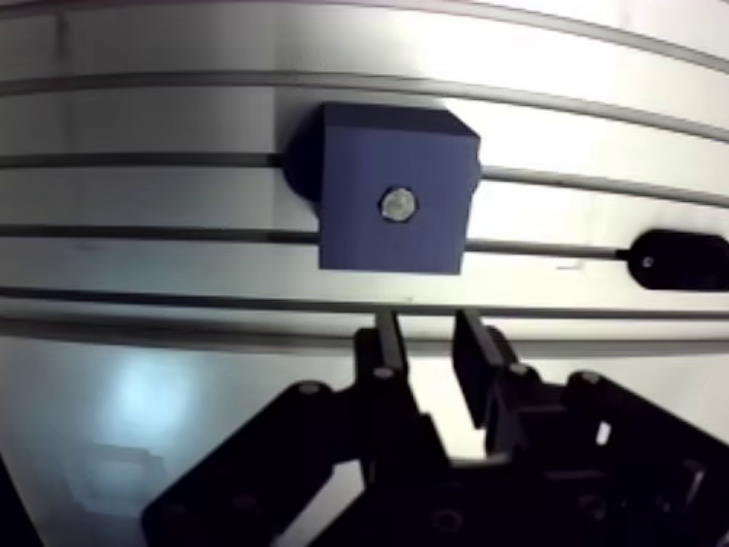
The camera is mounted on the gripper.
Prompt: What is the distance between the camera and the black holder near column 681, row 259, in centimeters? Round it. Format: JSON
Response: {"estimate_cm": 36}

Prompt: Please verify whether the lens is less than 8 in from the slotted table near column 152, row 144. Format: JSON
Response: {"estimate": false}

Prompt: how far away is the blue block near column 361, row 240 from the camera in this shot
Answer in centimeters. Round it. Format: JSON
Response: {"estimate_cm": 28}

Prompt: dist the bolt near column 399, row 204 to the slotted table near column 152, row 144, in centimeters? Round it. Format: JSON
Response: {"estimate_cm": 16}

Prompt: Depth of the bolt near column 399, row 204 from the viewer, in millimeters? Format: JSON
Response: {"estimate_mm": 271}

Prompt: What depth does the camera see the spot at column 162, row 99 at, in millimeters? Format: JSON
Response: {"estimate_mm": 303}

